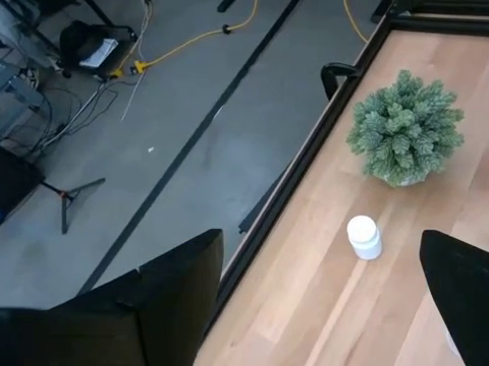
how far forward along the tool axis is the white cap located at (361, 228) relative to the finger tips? around 10.9 in
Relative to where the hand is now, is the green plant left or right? right
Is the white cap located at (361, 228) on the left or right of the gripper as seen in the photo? right
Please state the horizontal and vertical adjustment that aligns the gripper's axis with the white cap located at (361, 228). 3.5 in to the right / 5.4 in down
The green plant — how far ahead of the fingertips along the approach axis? around 12.1 in
